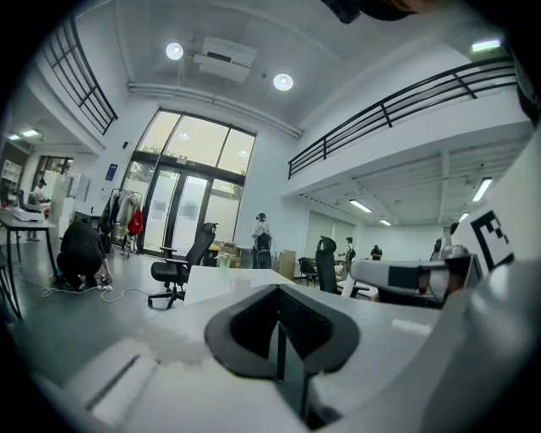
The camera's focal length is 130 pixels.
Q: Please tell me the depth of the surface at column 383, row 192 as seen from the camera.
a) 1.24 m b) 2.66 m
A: b
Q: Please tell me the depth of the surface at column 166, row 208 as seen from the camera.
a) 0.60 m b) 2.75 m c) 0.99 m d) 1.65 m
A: b
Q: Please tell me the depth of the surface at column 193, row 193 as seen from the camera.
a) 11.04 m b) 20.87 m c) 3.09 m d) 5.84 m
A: c
